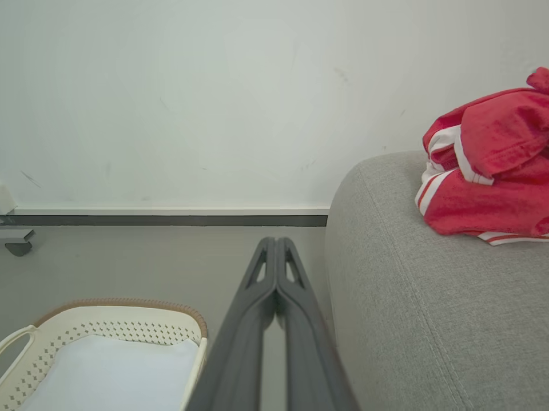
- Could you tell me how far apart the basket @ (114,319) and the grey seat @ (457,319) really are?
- 52.4 cm.
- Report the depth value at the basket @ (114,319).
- 48.3 cm.
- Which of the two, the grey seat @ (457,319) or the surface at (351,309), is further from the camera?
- The surface at (351,309).
